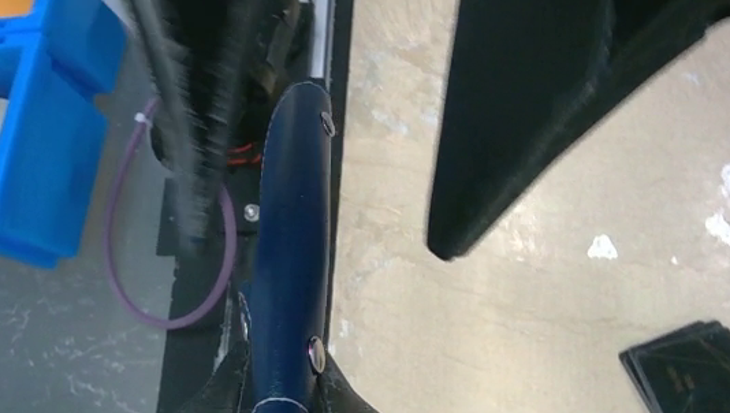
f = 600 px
Camera-to-pixel (x=492, y=192) range?
A: 27.7 cm
B: 14.2 cm
B: 14.2 cm
For this image, determine the depth of pixel (x=375, y=324).
A: 41.6 cm
B: 72.5 cm
A: 41.6 cm
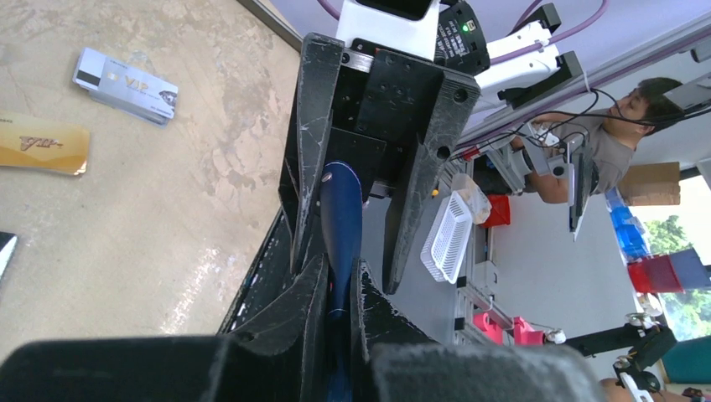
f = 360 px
Camera-to-pixel (x=175, y=144) range?
A: 48.7 cm
B: 26.9 cm
A: 48.7 cm
For this image, determine the depth of pixel (x=669, y=151).
A: 246.2 cm
B: 455.8 cm
A: 246.2 cm
